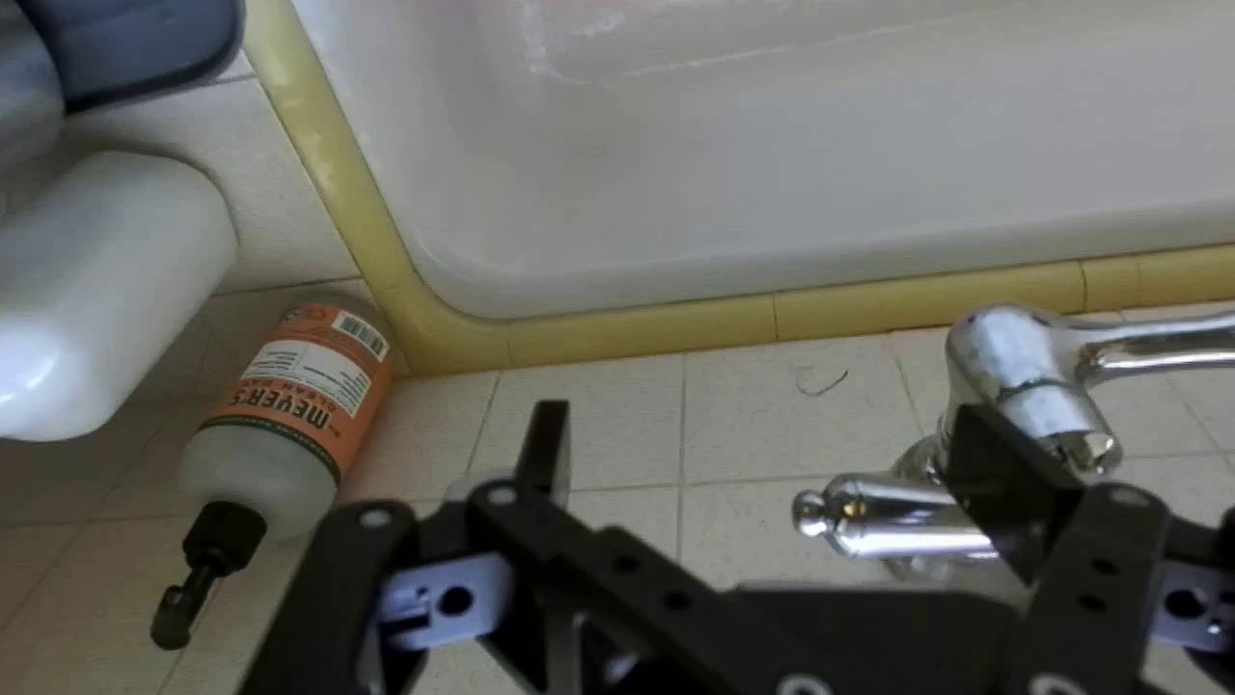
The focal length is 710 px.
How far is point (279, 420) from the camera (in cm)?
31.3
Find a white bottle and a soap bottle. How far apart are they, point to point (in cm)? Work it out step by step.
White bottle: pixel (118, 244), depth ≈ 29.2 cm
Soap bottle: pixel (272, 447), depth ≈ 30.8 cm
Offset in the image plane ≈ 10.2 cm
Depth offset = 30.8 − 29.2 = 1.6 cm
Total distance = √(offset in the image plane² + depth offset²) = √(10.2² + 1.6²) = 10.3 cm
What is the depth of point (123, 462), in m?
0.417
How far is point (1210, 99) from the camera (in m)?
0.377
